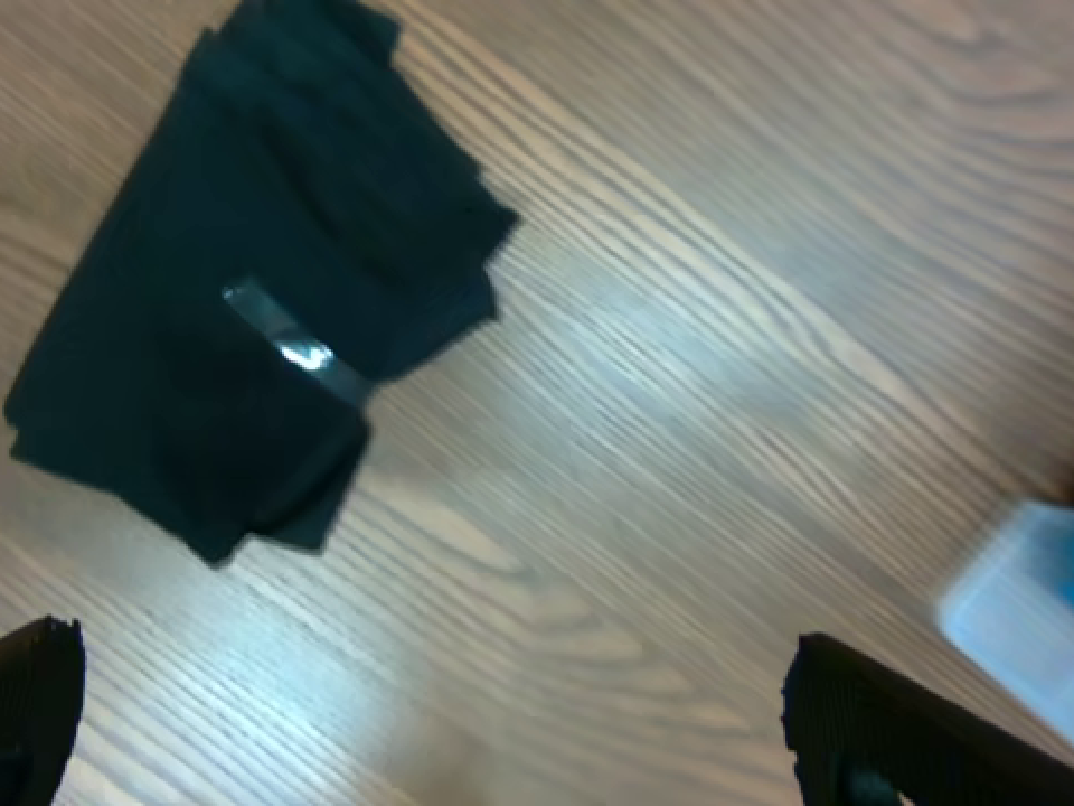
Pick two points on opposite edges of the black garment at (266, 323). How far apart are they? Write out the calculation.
Actual span ≈ 20.2 cm
Edge pixels: (159, 522), (400, 77)
Span in pixels = √((400 - 159)² + (522 - 77)²) = 506 px
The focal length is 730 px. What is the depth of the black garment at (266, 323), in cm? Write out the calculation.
Depth = focal length · actual span / span in pixels = 730 · 20.2 / 506 = 29.1 cm
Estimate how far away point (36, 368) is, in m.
0.29
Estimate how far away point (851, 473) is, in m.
0.31
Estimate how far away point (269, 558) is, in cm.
32.0
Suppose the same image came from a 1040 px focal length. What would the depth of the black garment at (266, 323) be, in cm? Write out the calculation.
Depth = focal length · actual span / span in pixels = 1040 · 20.2 / 506 = 41.5 cm
